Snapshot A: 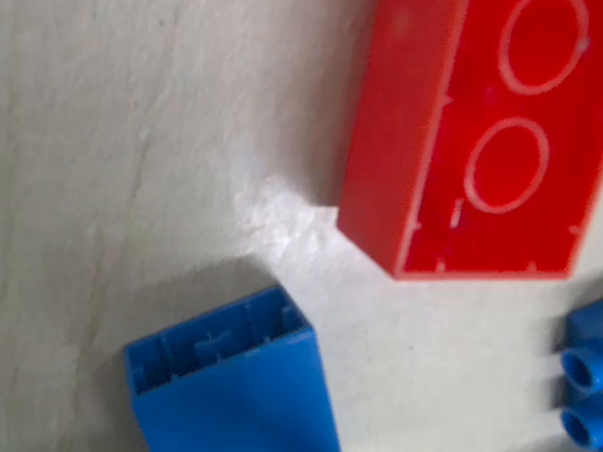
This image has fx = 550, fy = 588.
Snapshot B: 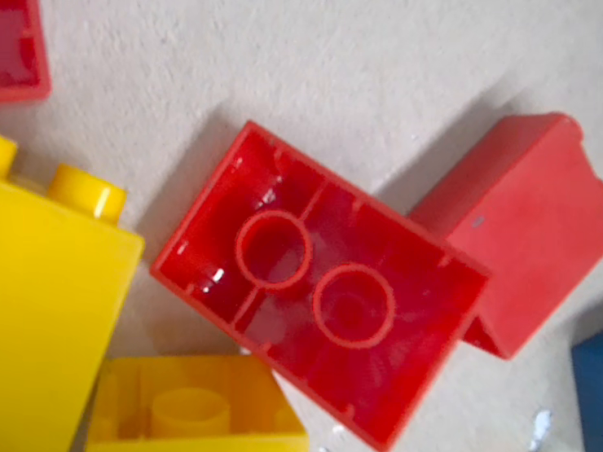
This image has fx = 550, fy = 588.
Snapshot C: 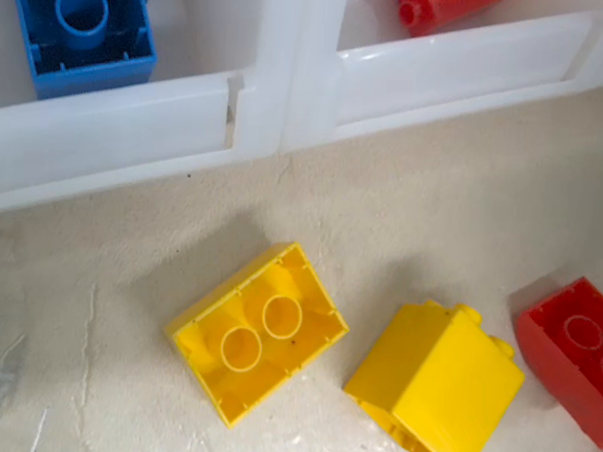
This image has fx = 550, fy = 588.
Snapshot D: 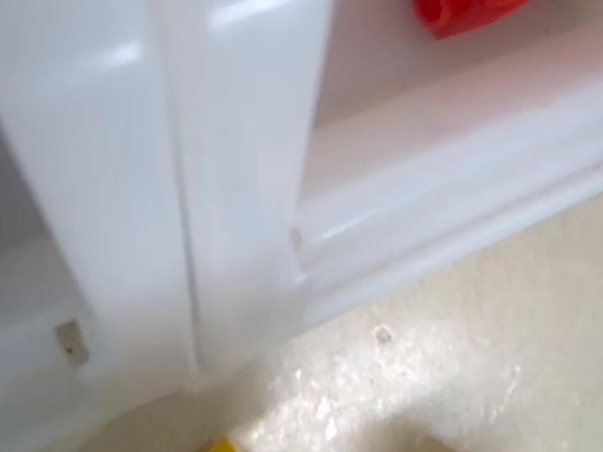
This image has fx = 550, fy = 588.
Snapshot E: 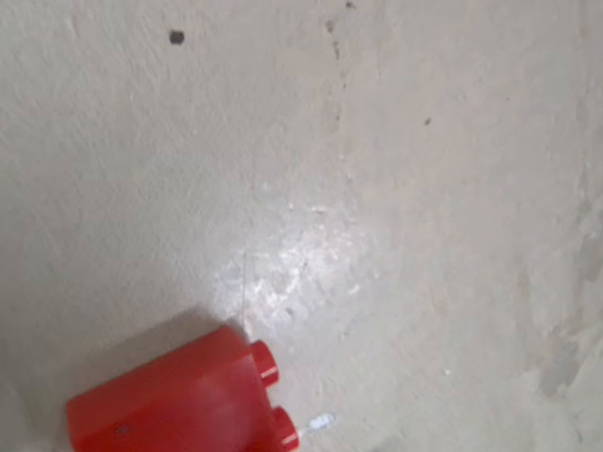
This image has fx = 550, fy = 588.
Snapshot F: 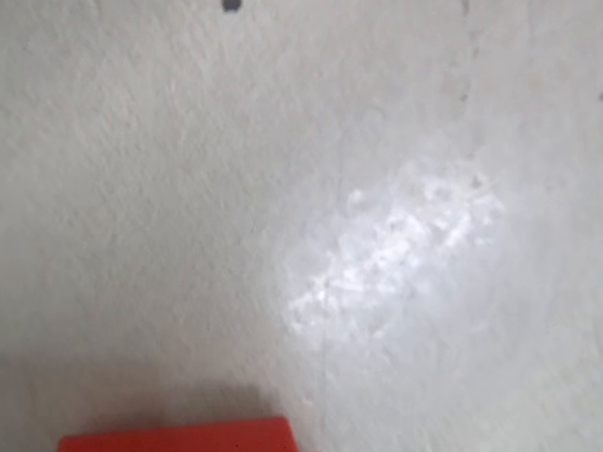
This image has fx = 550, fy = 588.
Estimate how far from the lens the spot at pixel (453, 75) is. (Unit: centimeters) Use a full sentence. From the viewpoint of this photo, the spot at pixel (453, 75) is 9.3cm away.
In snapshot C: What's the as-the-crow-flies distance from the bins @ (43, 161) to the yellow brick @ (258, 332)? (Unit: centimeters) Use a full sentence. distance from the bins @ (43, 161) to the yellow brick @ (258, 332) is roughly 7.9cm
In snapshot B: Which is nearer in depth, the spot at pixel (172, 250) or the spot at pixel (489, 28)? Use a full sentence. Of the spot at pixel (172, 250) and the spot at pixel (489, 28), nearest the camera position is the spot at pixel (172, 250).
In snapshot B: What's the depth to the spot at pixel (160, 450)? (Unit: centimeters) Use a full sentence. The depth of the spot at pixel (160, 450) is 6.9cm.
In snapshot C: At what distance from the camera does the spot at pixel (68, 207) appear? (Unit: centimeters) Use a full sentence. The spot at pixel (68, 207) sits 16.7cm from the camera.
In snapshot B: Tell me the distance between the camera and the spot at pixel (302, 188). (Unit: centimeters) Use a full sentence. From the look of it, the spot at pixel (302, 188) is 10.3cm from the camera.
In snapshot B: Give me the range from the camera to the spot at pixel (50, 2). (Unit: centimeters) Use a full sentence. Seen from the camera, the spot at pixel (50, 2) lies at a depth of 8.7cm.
